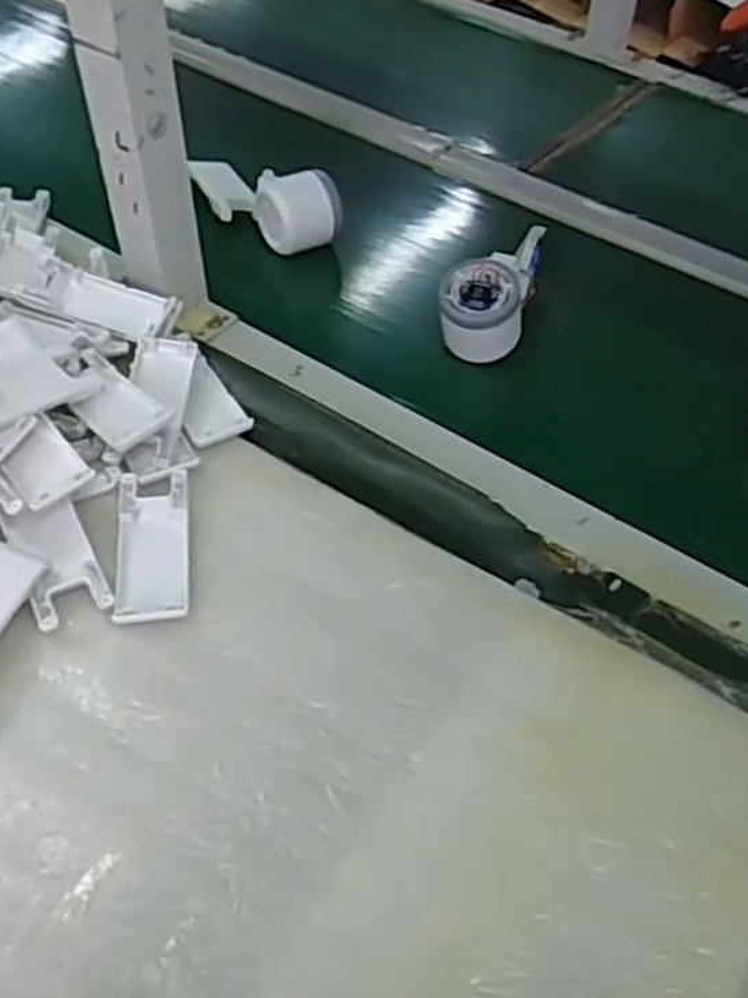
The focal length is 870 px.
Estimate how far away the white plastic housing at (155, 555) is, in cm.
49.8
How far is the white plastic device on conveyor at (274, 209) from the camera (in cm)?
72.2
